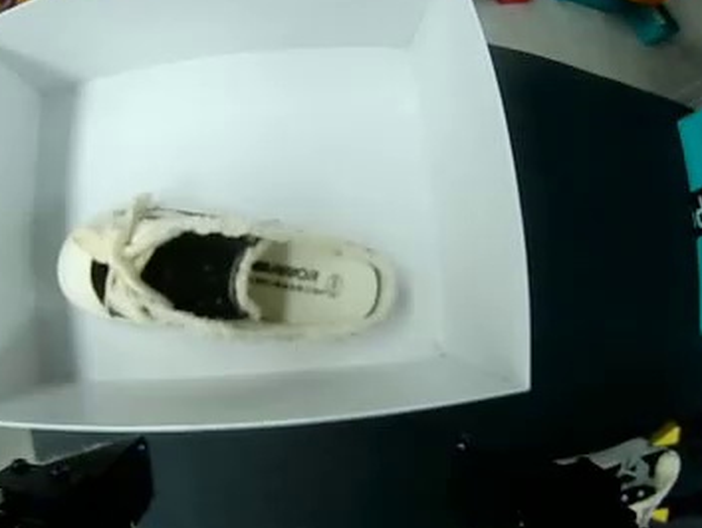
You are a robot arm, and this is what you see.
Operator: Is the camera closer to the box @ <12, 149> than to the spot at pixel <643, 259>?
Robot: yes
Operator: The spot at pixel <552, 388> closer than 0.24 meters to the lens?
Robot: no
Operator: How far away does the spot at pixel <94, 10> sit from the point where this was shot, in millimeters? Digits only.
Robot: 225
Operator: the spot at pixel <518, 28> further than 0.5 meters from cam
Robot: yes
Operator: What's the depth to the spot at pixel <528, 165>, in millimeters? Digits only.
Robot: 378
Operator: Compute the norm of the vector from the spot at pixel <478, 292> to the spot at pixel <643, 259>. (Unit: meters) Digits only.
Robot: 0.277
